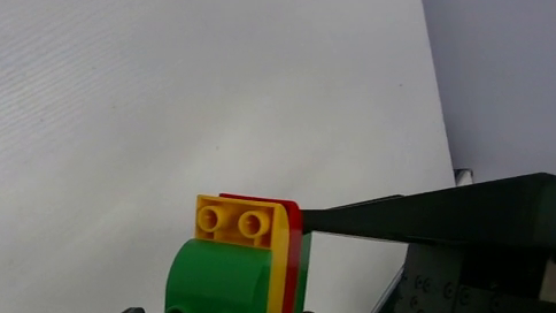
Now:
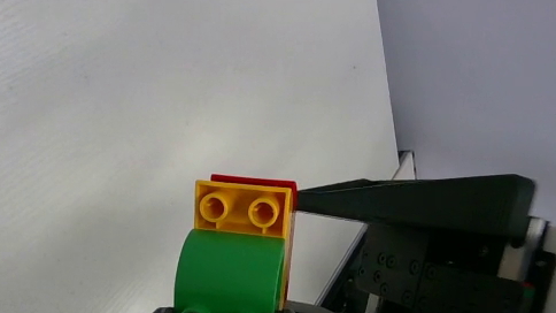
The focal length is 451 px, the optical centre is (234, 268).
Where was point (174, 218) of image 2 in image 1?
hidden
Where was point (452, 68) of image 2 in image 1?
[510, 81]
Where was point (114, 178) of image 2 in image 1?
[143, 203]
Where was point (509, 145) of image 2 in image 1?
out of view
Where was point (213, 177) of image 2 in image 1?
moved
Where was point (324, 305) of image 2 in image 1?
out of view
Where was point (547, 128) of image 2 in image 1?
out of view
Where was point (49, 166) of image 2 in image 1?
[78, 192]
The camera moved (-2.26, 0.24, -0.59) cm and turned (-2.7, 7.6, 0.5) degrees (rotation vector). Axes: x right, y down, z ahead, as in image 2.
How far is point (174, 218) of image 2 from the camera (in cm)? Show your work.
Match in image 1: hidden, so can't triangulate
Depth ≈ 35.0 cm
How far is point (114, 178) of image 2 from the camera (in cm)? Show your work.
Match in image 1: (143, 203)
Lens distortion: small
With the camera's turn undone = (143, 203) rotated by (2.7, -7.6, -0.5) degrees = (77, 179)
Disparity in x = 77 - 114 = -37 px
Pixels from centre = 77 - 234 = -157 px
Depth = (focal length * move right - pixels from centre * move ahead) / disparity = (451 * (-2.26) - (-157) * (-0.59)) / (-37) = (-1019.26 - 92.63) / (-37) = -1111.89 / (-37) = 30.1 cm
